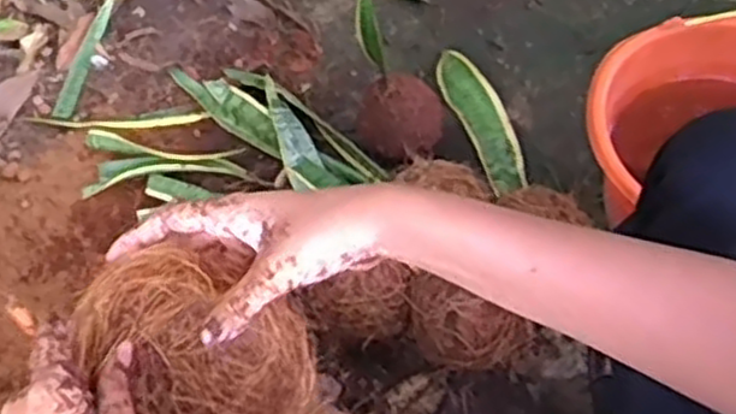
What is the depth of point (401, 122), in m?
0.952
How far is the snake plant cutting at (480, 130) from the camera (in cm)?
103.0
